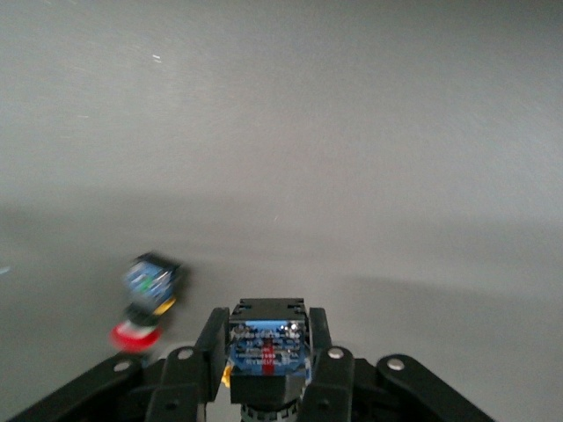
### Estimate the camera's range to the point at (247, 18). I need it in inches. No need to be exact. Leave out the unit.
11

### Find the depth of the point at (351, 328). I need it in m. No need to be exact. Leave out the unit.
0.31

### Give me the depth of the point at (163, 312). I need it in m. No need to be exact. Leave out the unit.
0.31

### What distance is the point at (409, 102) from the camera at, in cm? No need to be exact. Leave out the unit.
27

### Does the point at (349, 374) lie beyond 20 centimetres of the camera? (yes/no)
no

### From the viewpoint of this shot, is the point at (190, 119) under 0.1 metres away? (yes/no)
no

